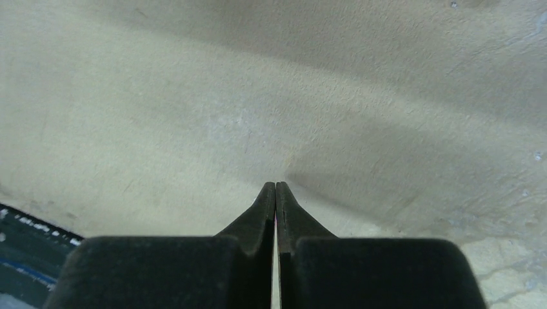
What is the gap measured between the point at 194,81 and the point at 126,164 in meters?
0.08

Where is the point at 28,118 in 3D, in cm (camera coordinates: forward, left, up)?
(19.5, 17.6, 2.9)

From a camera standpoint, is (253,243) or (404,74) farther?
(404,74)

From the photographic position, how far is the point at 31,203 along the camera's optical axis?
230mm

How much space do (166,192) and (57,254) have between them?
14.0 centimetres

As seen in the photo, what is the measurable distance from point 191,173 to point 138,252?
0.15m

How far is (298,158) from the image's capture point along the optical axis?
15.7 cm

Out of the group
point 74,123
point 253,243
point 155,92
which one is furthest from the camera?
point 74,123

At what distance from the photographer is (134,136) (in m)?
0.18

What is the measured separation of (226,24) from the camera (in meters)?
0.14

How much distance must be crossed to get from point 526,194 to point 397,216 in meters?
0.06

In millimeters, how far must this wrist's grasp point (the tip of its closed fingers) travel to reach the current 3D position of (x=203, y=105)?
62

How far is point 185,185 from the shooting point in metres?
0.18

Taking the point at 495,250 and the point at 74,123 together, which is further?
the point at 74,123

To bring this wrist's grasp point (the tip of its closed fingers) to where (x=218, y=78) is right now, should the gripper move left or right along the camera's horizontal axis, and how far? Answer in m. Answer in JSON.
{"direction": "left", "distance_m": 0.031}

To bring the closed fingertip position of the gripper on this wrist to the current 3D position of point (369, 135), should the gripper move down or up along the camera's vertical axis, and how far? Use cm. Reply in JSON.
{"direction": "up", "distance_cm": 2.7}

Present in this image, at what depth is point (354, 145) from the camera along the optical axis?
5.78 inches

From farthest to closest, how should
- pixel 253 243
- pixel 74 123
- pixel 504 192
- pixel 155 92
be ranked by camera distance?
pixel 74 123 → pixel 155 92 → pixel 504 192 → pixel 253 243

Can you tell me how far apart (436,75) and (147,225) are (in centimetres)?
20.7

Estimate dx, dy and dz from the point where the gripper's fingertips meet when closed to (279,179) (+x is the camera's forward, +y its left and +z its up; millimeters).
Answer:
(16, -2, 3)

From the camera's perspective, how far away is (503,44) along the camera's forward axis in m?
0.12

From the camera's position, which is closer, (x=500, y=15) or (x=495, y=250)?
(x=500, y=15)

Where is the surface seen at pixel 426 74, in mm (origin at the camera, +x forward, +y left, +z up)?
(126, -67, 39)

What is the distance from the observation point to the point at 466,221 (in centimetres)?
14.8

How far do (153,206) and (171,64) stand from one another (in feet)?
0.33

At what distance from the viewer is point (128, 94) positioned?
0.17m

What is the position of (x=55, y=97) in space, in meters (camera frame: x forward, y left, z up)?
(0.182, 0.147, 0.041)
